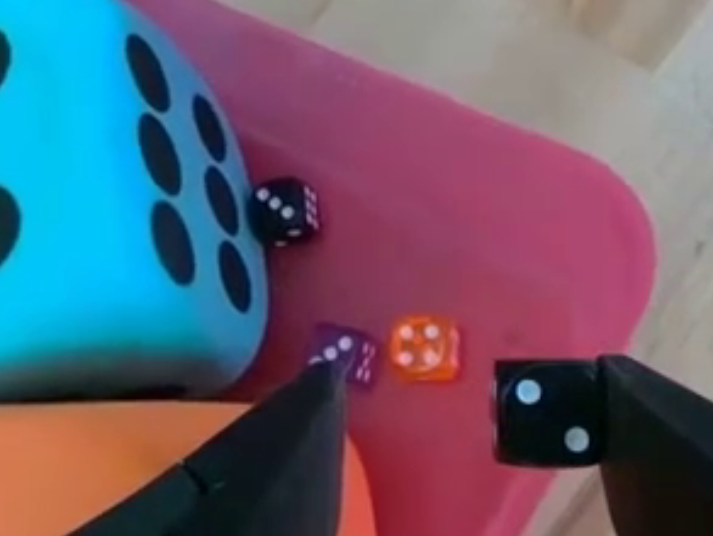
Prompt: What's the distance from my viewpoint to point [315, 495]? Report lengths in cm. Round it.
Response: Roughly 9 cm.

Prompt: What's the distance from my viewpoint to point [20, 427]? Report lengths in cm. Round it.
Response: Roughly 13 cm.

Prompt: What's the distance from my viewpoint to point [487, 35]? Report lengths in cm. Round it.
Response: Roughly 21 cm.

Prompt: What's the distance from my viewpoint to point [580, 140]? Report lengths in cm. Round it.
Response: Roughly 20 cm.

Prompt: What's the distance from my viewpoint to point [62, 64]? Report lengths in cm. Round it.
Response: Roughly 15 cm.

